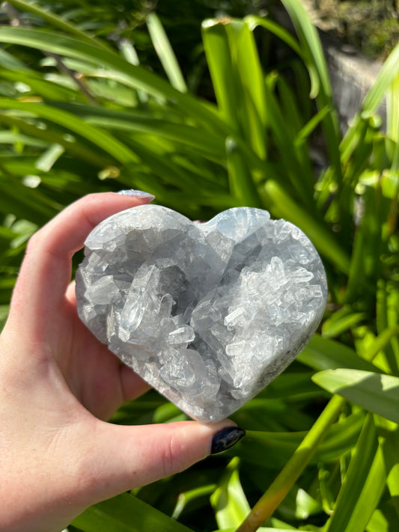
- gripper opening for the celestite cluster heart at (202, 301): 3.7 inches
